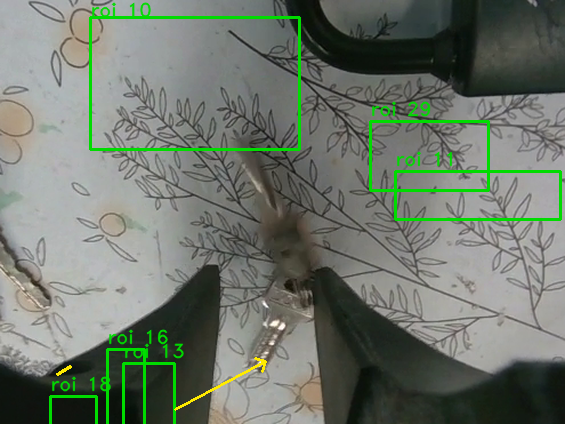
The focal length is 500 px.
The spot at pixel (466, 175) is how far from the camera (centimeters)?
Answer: 14.2 centimetres.
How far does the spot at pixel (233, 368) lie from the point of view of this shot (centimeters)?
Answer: 16.9 centimetres.
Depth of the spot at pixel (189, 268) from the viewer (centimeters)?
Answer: 15.7 centimetres.
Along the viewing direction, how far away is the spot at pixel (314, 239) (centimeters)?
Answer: 15.1 centimetres.
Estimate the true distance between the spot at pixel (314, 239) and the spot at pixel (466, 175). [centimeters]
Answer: 4.7 centimetres.
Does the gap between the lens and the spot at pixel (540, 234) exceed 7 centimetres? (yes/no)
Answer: Yes.
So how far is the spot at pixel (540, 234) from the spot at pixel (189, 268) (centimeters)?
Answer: 10.7 centimetres.
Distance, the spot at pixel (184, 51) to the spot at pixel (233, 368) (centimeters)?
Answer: 10.4 centimetres.
